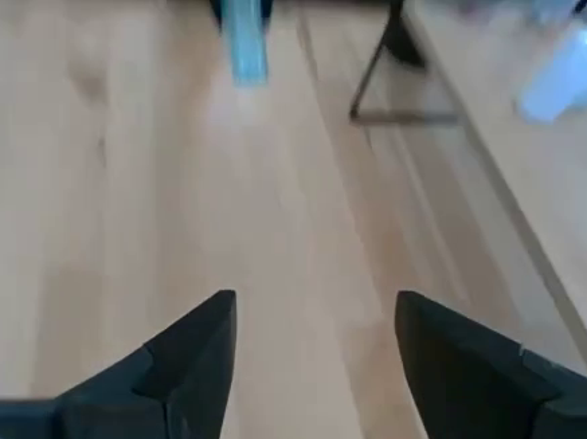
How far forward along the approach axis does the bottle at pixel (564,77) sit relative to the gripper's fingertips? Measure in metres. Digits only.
0.229
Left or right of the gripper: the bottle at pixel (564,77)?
right
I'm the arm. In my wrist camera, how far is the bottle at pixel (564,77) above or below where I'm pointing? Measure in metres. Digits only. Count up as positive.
+0.052
